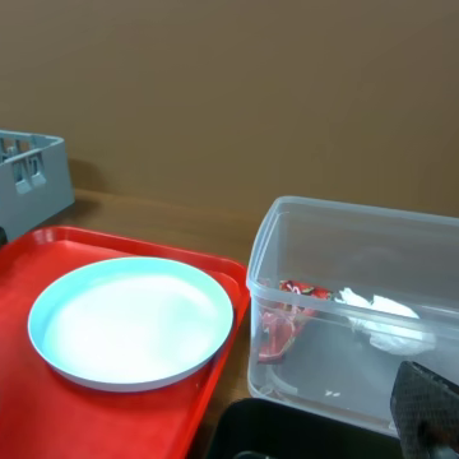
1. You're trying to reach the plate near <130, 319>. Move left or right?
Left
2. Question for the scene: gripper goes 10 centimetres ahead in its facing direction — is the plate near <130, 319> still beyond it? Yes or no?
Yes
